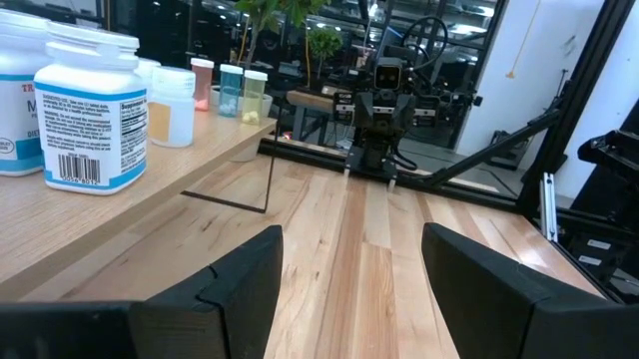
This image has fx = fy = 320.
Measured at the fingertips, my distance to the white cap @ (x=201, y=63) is 360 mm.
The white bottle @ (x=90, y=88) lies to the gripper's left.
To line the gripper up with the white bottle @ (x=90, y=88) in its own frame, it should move 121 mm to the left and 46 mm up.
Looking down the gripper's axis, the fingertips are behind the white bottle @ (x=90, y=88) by 61 mm.
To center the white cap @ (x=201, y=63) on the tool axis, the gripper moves 158 mm to the left and 59 mm up.
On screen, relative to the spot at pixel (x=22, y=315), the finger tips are higher.
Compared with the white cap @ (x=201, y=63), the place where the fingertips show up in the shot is lower.
